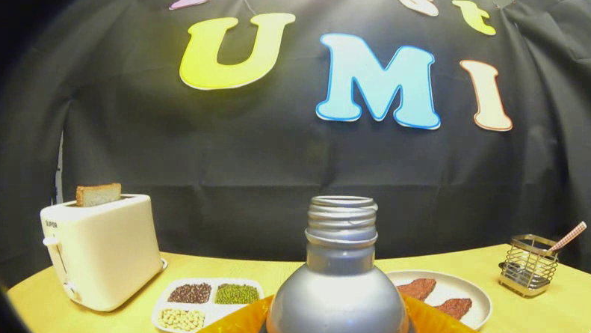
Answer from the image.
Compare the point at x=344, y=137 with the point at x=434, y=292: which one is closer to the camera?
The point at x=434, y=292.
Compare the white plate @ x=450, y=292 with the orange dish @ x=234, y=328: which one is closer to the camera?
The orange dish.
Compare the point at x=410, y=208 with the point at x=222, y=300: which one is closer to the camera?
The point at x=222, y=300.
How far off is the point at x=471, y=183 from whoever took this picture? Use cm.
Approx. 53.3 cm.
distance camera the point at x=166, y=180
Use cm.
Approx. 51.6 cm.
Say the depth of the point at x=500, y=105. Use cm.
Approx. 57.0 cm.
Could you work out the distance between the white plate @ x=450, y=292 and the orange dish @ x=234, y=328? Use cm.
Approx. 33.5 cm.
